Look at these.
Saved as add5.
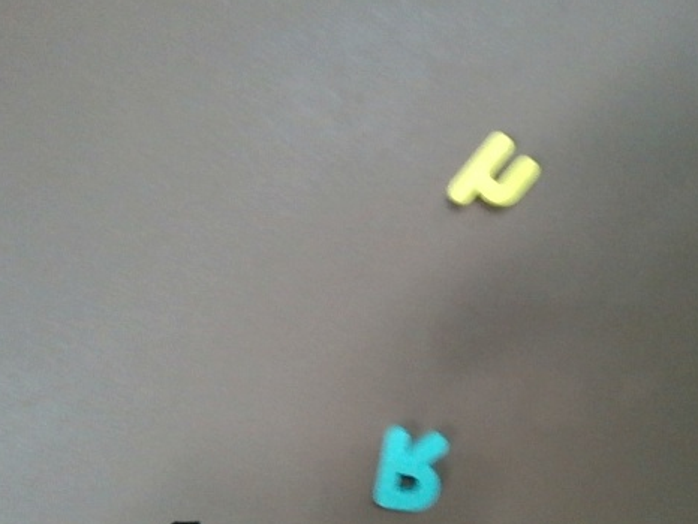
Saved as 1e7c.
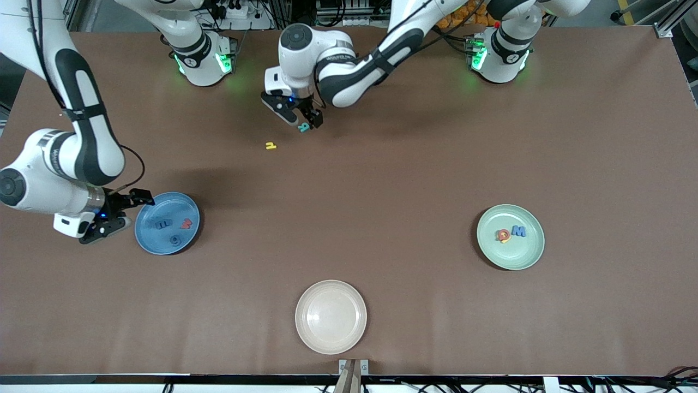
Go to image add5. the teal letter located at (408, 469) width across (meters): 0.025
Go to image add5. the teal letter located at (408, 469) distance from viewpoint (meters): 0.240
